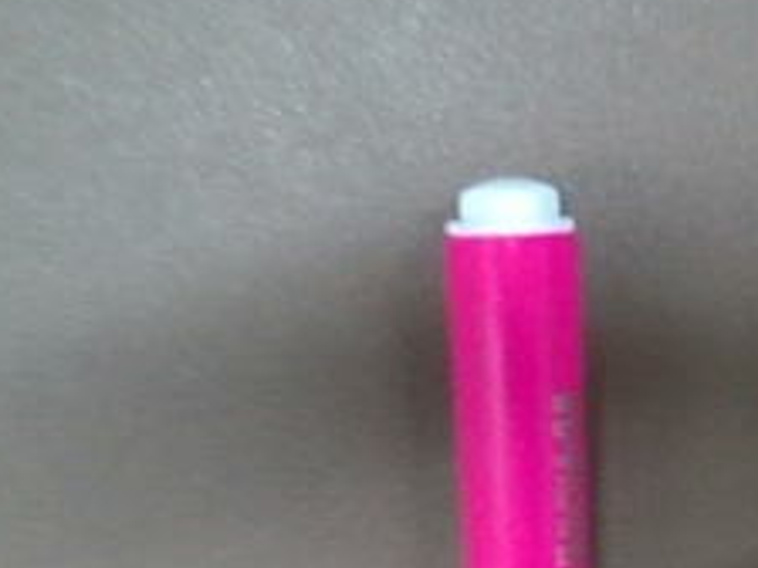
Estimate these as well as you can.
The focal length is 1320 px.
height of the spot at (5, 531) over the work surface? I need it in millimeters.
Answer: approximately 0 millimeters
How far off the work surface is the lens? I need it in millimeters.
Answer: approximately 162 millimeters
